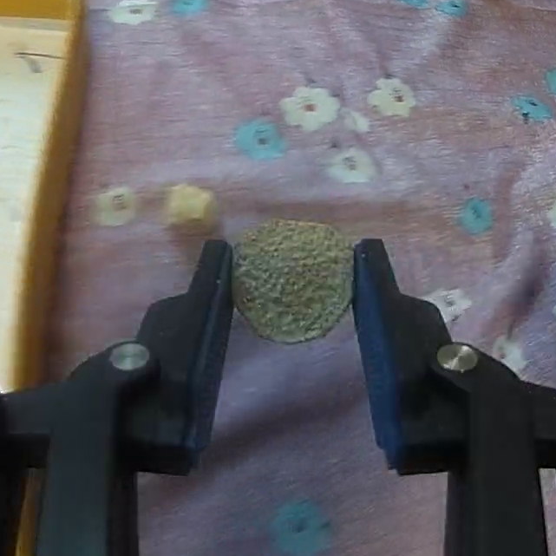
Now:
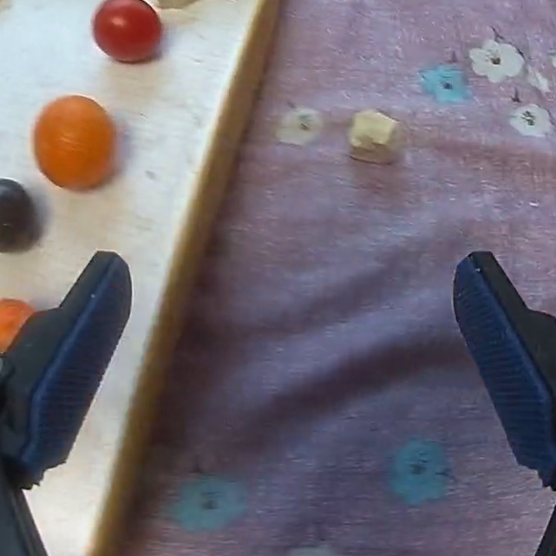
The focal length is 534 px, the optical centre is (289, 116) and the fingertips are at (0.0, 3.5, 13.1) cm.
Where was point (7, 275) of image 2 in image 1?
out of view
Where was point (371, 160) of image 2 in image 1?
[191, 233]
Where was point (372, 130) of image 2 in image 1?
[187, 206]
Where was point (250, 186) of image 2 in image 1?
[75, 276]
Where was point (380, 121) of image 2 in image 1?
[193, 195]
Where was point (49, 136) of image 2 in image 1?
out of view
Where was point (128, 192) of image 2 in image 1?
out of view
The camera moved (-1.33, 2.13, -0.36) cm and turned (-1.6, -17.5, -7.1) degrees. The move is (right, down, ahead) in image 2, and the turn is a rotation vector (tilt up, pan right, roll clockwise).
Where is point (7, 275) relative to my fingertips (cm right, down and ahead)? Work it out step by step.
Same point in image 1: out of view, so can't triangulate
Depth by eye: about 17.6 cm
Right of the camera: about -10.7 cm
Down from the camera: about 6.0 cm
From the fingertips = (right, down, depth) - fingertips = (-10.7, 6.0, 17.6) - (0.0, 3.5, 13.1) = (-10.7, 2.5, 4.5) cm
Between the fingers? no
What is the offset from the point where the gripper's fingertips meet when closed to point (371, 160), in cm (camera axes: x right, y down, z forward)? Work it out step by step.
Same point in image 1: (191, 233)
Lens distortion: small
Corrected for the turn = (191, 233) rotated by (1.6, 17.5, 7.1) degrees = (343, 213)
Disparity in y = 213 - 160 = 53 px
Pixels from centre = 213 - 116 = 97 px
Depth = (focal length * move down - pixels from centre * move ahead) / disparity = (534 * 2.13 - 97 * (-0.36)) / 53 = (1137.42 - (-34.92)) / 53 = 1172.34 / 53 = 22.1 cm
Right of the camera = (x - centre x) * depth / focal length = (371 - 289) * 22.1 / 534 = 3.4 cm
Down from the camera = (y - centre y) * depth / focal length = (160 - 116) * 22.1 / 534 = 1.8 cm
From the fingertips = (right, down, depth) - fingertips = (3.4, 1.8, 22.1) - (0.0, 3.5, 13.1) = (3.4, -1.7, 9.0) cm
Between the fingers? no
